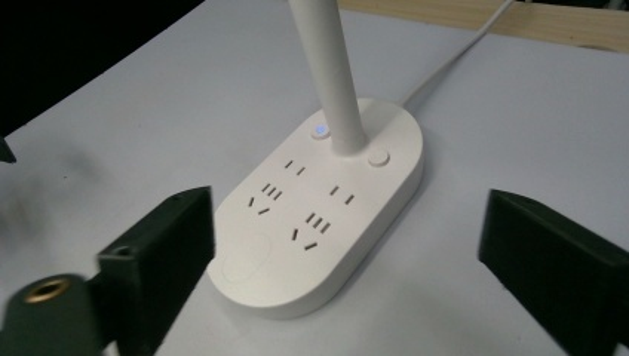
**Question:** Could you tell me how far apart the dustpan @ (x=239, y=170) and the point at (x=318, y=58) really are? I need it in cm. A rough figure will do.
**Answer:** I can't tell, because I don't see any dustpan.

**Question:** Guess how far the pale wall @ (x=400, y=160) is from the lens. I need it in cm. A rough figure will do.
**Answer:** This photo doesn't show any pale wall.

**Question:** Where in the image can you see a plain round button?
**Answer:** (x=377, y=157)

